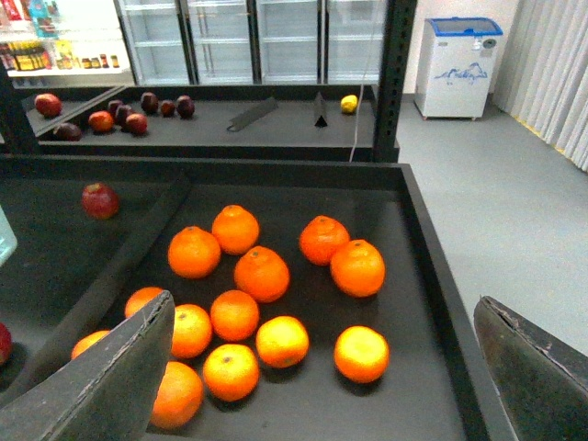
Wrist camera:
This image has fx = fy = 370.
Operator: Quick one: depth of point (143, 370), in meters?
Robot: 0.082 m
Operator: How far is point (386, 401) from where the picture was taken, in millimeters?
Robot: 483 mm
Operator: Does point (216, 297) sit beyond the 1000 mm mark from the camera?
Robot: no
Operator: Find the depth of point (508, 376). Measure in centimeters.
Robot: 8.6 cm
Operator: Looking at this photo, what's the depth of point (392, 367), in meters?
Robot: 0.530 m
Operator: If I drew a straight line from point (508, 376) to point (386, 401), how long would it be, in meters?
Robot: 0.450 m
